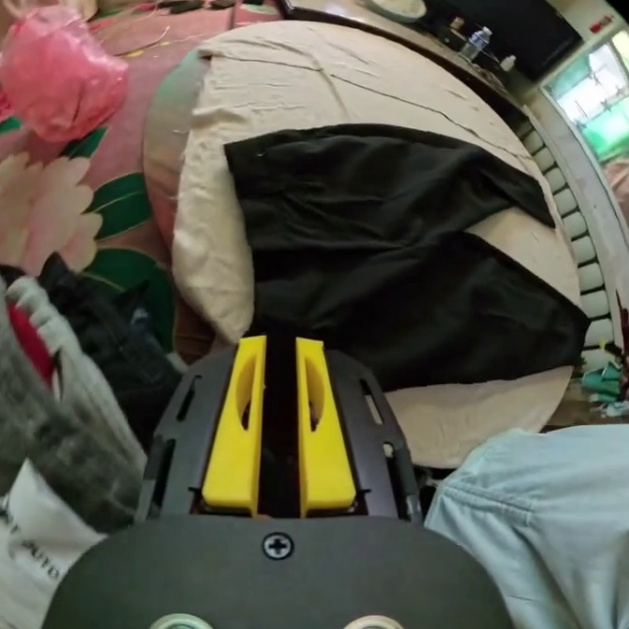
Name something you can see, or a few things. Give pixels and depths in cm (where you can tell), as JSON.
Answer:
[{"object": "black long pants", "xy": [390, 261], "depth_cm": 42.4}, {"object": "round bed", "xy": [296, 74]}]

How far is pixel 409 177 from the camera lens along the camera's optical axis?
493 mm

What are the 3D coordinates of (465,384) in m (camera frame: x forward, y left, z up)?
(0.449, -0.292, -0.125)

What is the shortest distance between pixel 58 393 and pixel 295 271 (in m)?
0.33

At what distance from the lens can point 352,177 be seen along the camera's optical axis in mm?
450

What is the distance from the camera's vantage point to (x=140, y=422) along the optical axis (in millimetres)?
206

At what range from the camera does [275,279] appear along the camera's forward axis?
1.226ft

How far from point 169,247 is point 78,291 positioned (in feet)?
0.47

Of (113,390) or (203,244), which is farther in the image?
(203,244)

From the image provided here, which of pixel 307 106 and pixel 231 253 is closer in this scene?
pixel 231 253

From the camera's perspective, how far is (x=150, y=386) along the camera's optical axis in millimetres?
222

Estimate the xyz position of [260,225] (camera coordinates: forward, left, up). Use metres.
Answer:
(0.380, 0.079, 0.135)

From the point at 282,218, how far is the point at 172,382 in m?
0.29

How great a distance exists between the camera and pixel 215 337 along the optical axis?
1.358 ft

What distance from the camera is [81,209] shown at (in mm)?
388

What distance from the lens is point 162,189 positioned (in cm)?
34.8

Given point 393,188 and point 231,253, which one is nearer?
point 231,253

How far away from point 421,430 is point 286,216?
41.4cm
